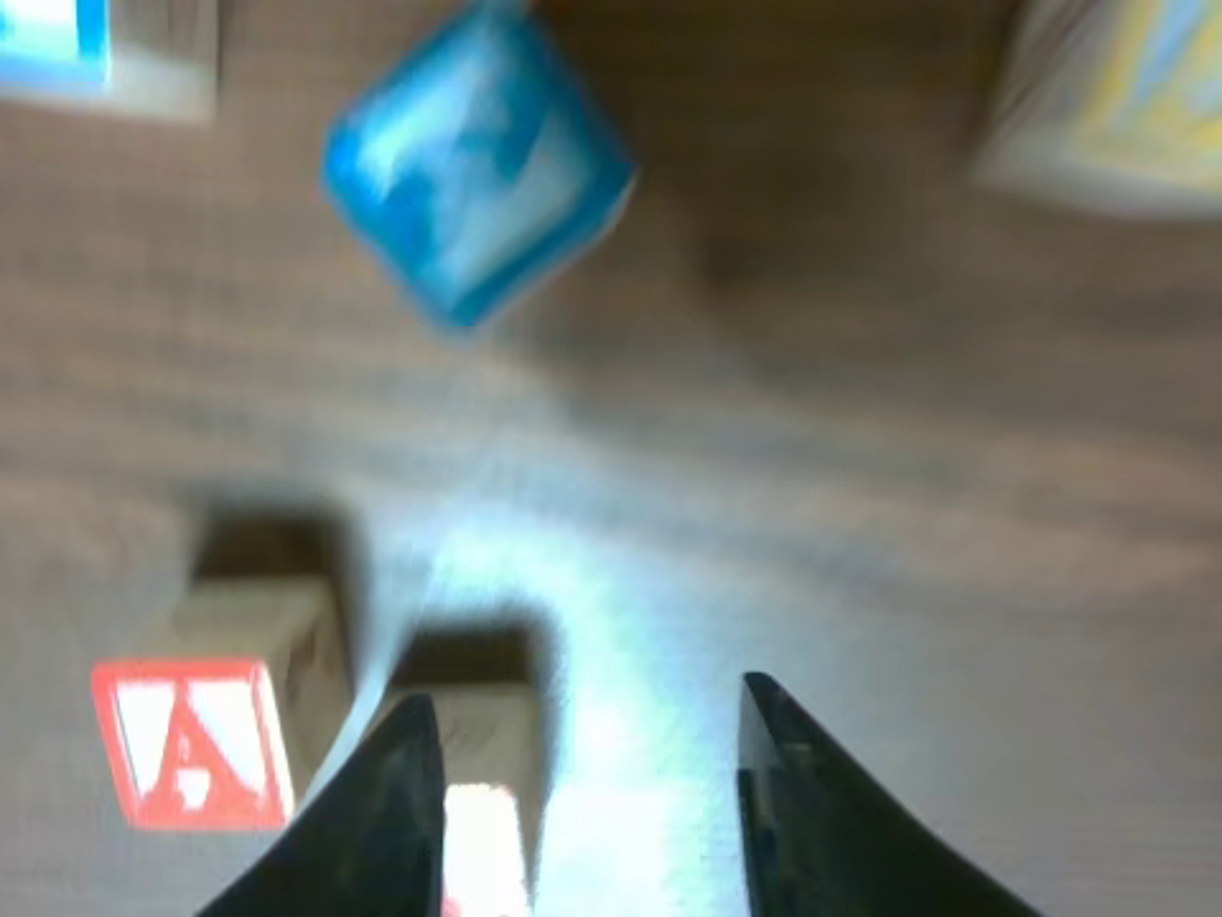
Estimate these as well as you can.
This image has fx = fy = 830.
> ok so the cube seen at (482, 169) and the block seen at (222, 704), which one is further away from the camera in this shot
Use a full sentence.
Comparing the cube seen at (482, 169) with the block seen at (222, 704), the object at greater depth is the block.
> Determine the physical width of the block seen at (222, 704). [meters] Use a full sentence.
Width-wise, the block seen at (222, 704) comes in at 0.041 m.
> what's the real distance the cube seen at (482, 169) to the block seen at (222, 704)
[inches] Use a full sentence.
In the real scene, the cube seen at (482, 169) and the block seen at (222, 704) are separated by 3.5 in, point to point.
